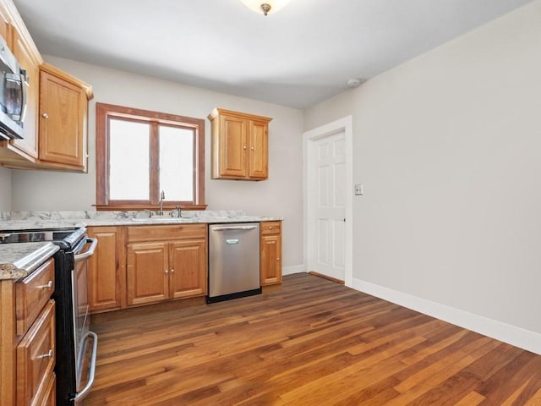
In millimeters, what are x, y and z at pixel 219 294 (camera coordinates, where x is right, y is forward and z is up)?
(-550, 3035, -987)

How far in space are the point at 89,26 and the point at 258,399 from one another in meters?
3.04

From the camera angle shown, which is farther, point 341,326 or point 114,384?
point 341,326

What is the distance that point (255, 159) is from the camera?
369 centimetres

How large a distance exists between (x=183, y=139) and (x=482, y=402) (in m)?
3.53

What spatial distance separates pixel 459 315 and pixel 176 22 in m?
3.47

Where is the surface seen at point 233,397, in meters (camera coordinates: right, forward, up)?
(-0.20, 1.53, -1.05)

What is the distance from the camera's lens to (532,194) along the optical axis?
207 centimetres

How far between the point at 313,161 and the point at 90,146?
9.54ft

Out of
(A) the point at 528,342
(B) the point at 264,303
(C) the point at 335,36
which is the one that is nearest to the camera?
(A) the point at 528,342

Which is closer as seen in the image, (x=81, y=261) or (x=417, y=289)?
(x=81, y=261)

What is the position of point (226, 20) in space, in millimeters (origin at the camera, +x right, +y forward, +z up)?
(-364, 2312, 1493)

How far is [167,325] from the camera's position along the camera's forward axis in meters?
2.47

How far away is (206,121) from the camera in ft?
11.9

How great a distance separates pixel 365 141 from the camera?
3.40m

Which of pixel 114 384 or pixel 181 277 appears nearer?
pixel 114 384

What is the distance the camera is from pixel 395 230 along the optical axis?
3049 millimetres

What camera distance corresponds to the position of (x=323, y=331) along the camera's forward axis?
2.32 metres

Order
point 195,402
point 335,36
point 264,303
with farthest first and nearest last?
point 264,303, point 335,36, point 195,402

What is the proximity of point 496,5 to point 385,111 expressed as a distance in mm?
1207

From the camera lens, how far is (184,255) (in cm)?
287

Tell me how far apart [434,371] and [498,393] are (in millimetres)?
310

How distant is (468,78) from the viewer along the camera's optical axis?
245 centimetres
